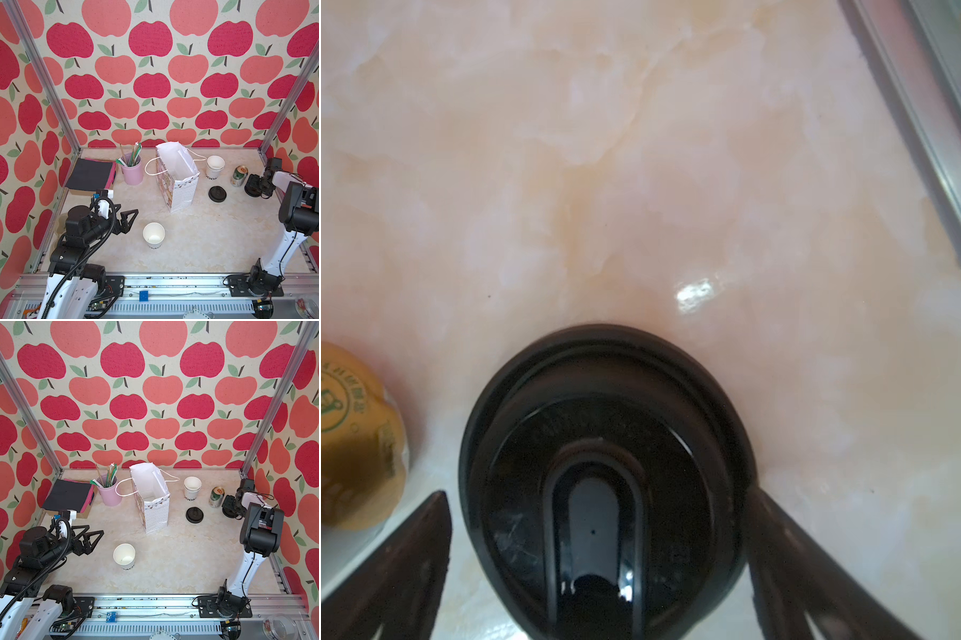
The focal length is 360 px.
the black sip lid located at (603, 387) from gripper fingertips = 3.0 centimeters
